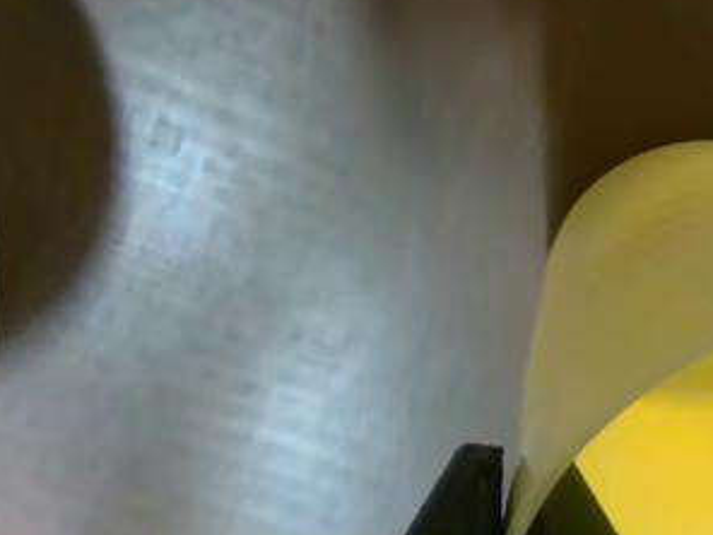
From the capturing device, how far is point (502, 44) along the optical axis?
0.423ft

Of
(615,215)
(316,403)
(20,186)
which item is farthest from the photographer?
(316,403)

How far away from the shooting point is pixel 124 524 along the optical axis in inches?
7.41

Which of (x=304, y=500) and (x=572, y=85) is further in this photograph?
(x=304, y=500)

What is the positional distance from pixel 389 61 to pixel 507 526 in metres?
0.082

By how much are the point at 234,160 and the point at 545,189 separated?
56 millimetres

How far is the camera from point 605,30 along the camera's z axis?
0.415ft

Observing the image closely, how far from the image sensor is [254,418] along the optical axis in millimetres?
172

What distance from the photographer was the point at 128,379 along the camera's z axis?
0.168m

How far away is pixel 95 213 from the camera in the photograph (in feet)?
0.490

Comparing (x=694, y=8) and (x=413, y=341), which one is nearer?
(x=694, y=8)

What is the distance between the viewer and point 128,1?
13.0cm

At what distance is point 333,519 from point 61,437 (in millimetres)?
60

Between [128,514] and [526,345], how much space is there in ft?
0.313

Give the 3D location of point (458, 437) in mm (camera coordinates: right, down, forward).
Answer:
(23, 37, 173)

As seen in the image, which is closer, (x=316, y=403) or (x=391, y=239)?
(x=391, y=239)

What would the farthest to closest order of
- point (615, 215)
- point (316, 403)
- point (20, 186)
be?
point (316, 403), point (20, 186), point (615, 215)

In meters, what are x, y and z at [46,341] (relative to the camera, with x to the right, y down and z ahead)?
(-0.058, 0.014, 0.164)

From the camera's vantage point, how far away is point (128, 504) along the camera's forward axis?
185 mm

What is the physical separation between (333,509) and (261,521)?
1.6 centimetres

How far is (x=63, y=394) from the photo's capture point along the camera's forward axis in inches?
6.70

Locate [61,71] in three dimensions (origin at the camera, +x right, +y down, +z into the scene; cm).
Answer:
(-4.7, -3.2, 13.6)
